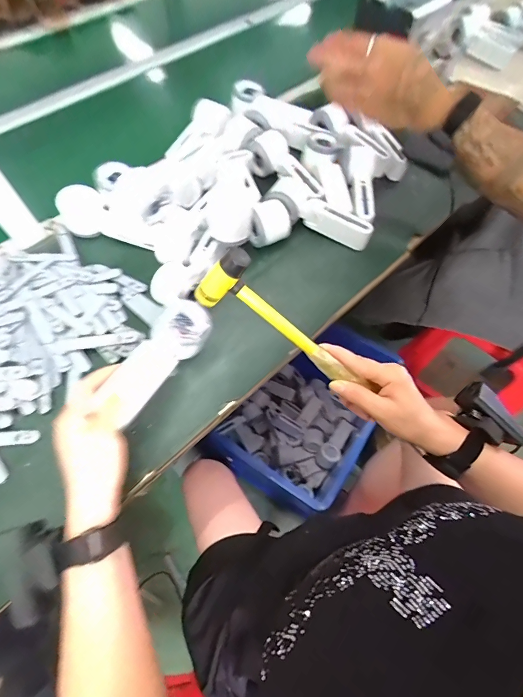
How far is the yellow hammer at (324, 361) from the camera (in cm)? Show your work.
Edge pixels: (232, 248), (376, 391)
True span across the line of sight ≈ 19.8 cm
Span in the image = √((376 - 232)² + (391 - 248)²) = 203 px
Focal length ≈ 360 px
Depth = focal length · true span / span in the image = 360 · 19.8 / 203 = 35.1 cm
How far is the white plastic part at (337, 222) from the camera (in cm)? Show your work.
Edge pixels: (302, 208), (369, 240)
True span across the line of sight ≈ 11.3 cm
Span in the image = √((369 - 302)² + (240 - 208)²) = 74 px
Depth = focal length · true span / span in the image = 360 · 11.3 / 74 = 55.0 cm
